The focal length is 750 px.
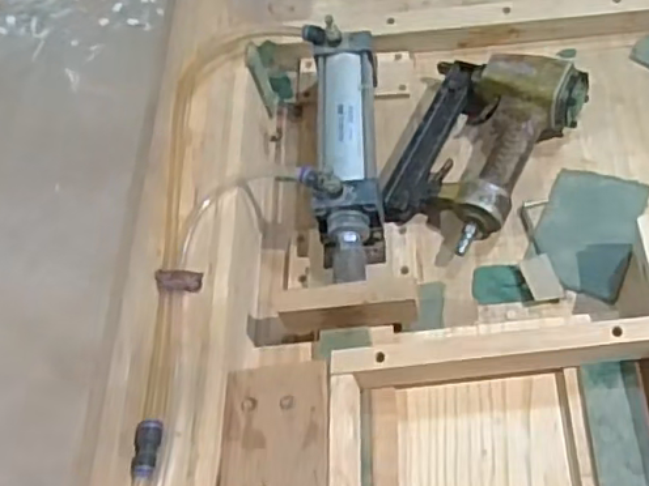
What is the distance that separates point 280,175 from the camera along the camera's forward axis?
79.6 cm

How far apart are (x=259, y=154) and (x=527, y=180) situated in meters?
0.276

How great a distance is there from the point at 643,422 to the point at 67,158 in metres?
0.512

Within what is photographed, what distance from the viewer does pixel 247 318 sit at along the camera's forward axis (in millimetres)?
697

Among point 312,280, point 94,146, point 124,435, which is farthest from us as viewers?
point 312,280

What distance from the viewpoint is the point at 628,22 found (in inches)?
31.54

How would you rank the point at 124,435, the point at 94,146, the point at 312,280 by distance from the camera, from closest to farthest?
the point at 124,435, the point at 94,146, the point at 312,280

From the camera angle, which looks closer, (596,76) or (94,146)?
(94,146)

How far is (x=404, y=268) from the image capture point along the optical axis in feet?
2.335

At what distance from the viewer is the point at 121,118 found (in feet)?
2.158

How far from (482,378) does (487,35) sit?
40.9 cm

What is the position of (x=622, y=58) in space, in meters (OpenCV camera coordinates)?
(0.337, -0.211, 0.797)

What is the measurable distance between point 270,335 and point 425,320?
14.3cm

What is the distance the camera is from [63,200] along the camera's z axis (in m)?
0.632

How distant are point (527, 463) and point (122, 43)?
1.670 ft

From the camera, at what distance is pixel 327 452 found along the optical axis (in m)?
0.577

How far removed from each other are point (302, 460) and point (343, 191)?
9.16 inches

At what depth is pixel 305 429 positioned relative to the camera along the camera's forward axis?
59.0 cm

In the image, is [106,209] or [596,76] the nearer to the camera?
[106,209]

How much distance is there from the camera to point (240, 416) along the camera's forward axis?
602mm

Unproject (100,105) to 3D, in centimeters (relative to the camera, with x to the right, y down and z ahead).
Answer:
(-18.5, -11.8, 67.0)

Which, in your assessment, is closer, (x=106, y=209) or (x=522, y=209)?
(x=106, y=209)

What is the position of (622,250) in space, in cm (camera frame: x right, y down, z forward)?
(28.2, 0.8, 67.2)
